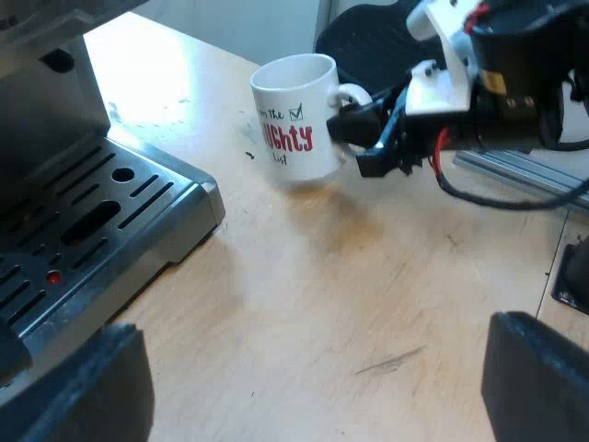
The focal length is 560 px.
which of the espresso machine at [47, 106] and the spot at [221, 55] does the camera see from farther away the spot at [221, 55]
which of the white mug at [297, 115] and the spot at [63, 288] does the camera see from farther away the white mug at [297, 115]
If I'm looking through this camera, how far away is the desk at [349, 295]? A rough figure will do. 490 mm
what depth is the table at [321, 305] at
A rough figure will do. 480 mm
Depth estimate for the spot at [398, 66], please. A rough figure will do. 1065 mm
